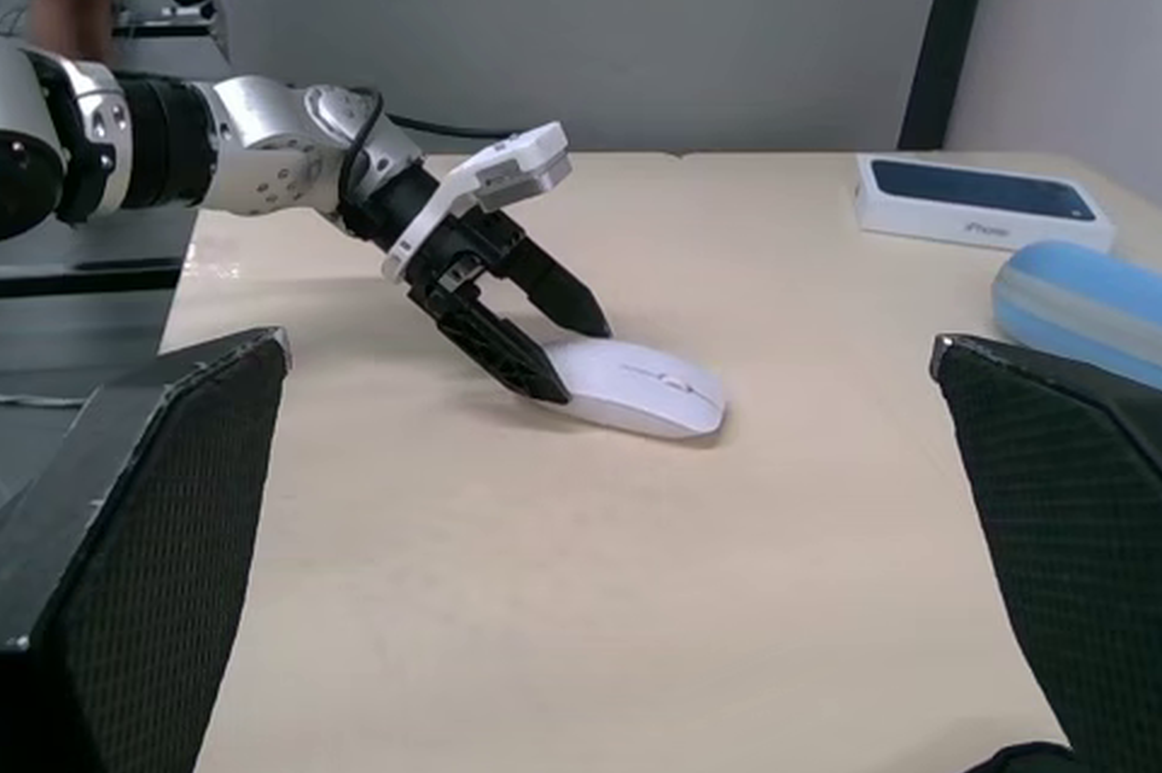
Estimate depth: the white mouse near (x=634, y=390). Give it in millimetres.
About 476 mm.
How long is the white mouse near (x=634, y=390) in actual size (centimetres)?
8.8 cm end to end.
